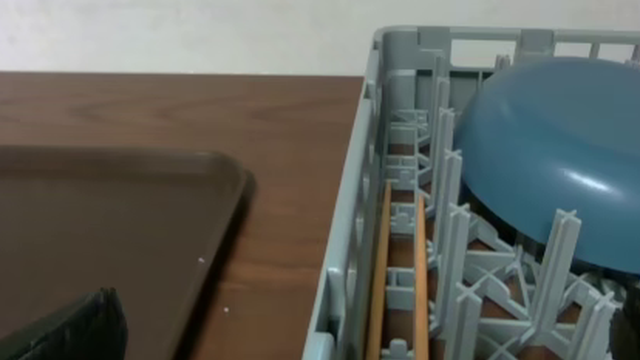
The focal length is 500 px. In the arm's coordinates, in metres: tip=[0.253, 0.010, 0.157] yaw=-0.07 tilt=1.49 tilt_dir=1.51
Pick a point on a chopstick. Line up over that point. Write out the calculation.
Chopstick: at (377, 289)
Spot straight below the gripper: below the picture
Offset right in the picture ≈ 0.003 m
Offset up in the picture ≈ 0.152 m
Picture right, in the arm's axes = (cos(yaw), sin(yaw)) = (cos(-0.07), sin(-0.07)) = (0.998, -0.070)
Picture up, in the arm's axes = (-sin(yaw), cos(yaw)) = (0.070, 0.998)
Move = offset right × picture right + offset up × picture up = 0.003 × (0.998, -0.070) + 0.152 × (0.070, 0.998) = (0.014, 0.151) m
Target = tip + move = (0.253, 0.010) + (0.014, 0.151) = (0.267, 0.161) m
Distance to move = √(0.014² + 0.151²) = 0.152 m
Lined up before moving (within 0.02 m)? 0.152 ≥ 0.02, so no
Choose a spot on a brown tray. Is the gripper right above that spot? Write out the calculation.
Brown tray: at (17, 226)
Spot straight below the gripper: below the picture
Offset right in the picture ≈ -0.265 m
Offset up in the picture ≈ 0.228 m
Picture right, in the arm's axes = (cos(yaw), sin(yaw)) = (cos(-0.07), sin(-0.07)) = (0.998, -0.070)
Picture up, in the arm's axes = (-sin(yaw), cos(yaw)) = (0.070, 0.998)
Move = offset right × picture right + offset up × picture up = -0.265 × (0.998, -0.070) + 0.228 × (0.070, 0.998) = (-0.249, 0.246) m
Target = tip + move = (0.253, 0.010) + (-0.249, 0.246) = (0.004, 0.256) m
Distance to move = √((-0.249)² + 0.246²) = 0.350 m
Lined up (within 0.02 m)? 0.350 ≥ 0.02, so no
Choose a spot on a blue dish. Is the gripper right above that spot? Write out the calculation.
Blue dish: at (591, 139)
Spot straight below the gripper: below the picture
Offset right in the picture ≈ 0.125 m
Offset up in the picture ≈ 0.182 m
Picture right, in the arm's axes = (cos(yaw), sin(yaw)) = (cos(-0.07), sin(-0.07)) = (0.998, -0.070)
Picture up, in the arm's axes = (-sin(yaw), cos(yaw)) = (0.070, 0.998)
Move = offset right × picture right + offset up × picture up = 0.125 × (0.998, -0.070) + 0.182 × (0.070, 0.998) = (0.137, 0.173) m
Target = tip + move = (0.253, 0.010) + (0.137, 0.173) = (0.390, 0.183) m
Distance to move = √(0.137² + 0.173²) = 0.221 m
Lined up (within 0.02 m)? 0.221 ≥ 0.02, so no
